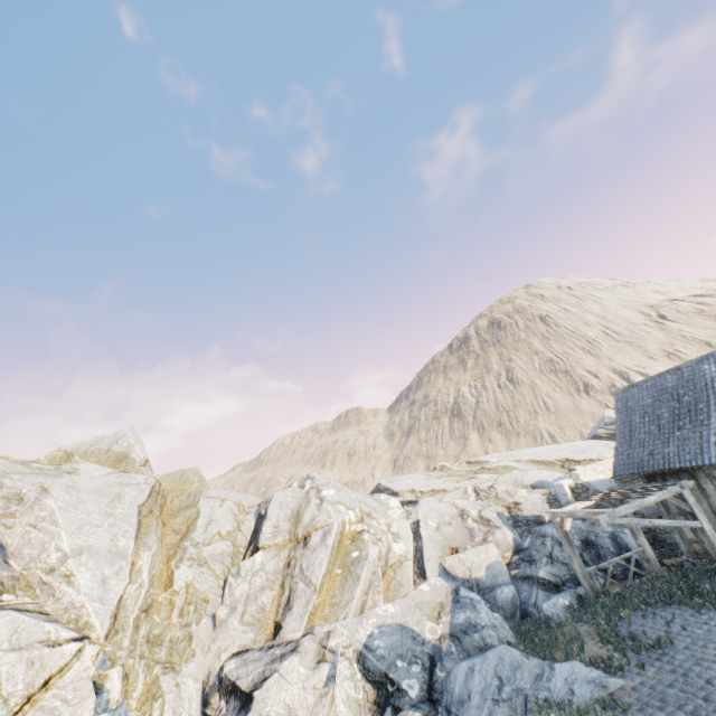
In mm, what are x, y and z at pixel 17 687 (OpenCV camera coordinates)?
(-8586, 8304, 9023)

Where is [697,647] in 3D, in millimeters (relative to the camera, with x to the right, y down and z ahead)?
(8165, 6955, 8609)

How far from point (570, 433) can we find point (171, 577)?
58.9 m

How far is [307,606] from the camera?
1212 cm

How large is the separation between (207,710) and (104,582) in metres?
5.06

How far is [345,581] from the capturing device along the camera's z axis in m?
13.2

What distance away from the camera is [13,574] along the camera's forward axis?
1131 centimetres

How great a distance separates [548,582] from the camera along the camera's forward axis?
13828 mm

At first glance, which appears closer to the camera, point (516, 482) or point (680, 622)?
point (680, 622)

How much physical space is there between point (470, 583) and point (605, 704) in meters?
6.74

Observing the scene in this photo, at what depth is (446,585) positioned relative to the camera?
12516 mm

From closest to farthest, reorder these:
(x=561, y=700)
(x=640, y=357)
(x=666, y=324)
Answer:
(x=561, y=700) → (x=640, y=357) → (x=666, y=324)

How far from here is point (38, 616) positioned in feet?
33.7

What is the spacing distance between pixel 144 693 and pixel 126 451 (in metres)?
10.5

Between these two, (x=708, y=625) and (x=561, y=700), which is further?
(x=708, y=625)

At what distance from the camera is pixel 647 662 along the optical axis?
28.4 feet

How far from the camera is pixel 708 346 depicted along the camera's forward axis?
57.8 meters

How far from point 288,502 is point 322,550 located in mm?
3820

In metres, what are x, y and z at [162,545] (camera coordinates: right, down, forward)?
(-8.09, 7.76, 14.83)

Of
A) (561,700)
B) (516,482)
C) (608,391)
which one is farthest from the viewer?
(608,391)

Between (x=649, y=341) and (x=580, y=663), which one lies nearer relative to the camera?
(x=580, y=663)

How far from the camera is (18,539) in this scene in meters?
12.2

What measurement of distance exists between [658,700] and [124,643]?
13935mm
